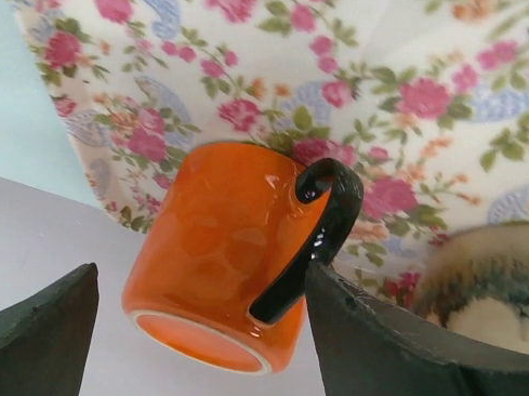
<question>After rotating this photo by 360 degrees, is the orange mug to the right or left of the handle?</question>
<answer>left</answer>
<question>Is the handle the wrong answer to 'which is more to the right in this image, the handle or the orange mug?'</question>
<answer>no</answer>
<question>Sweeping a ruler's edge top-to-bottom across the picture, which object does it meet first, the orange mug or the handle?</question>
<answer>the handle</answer>
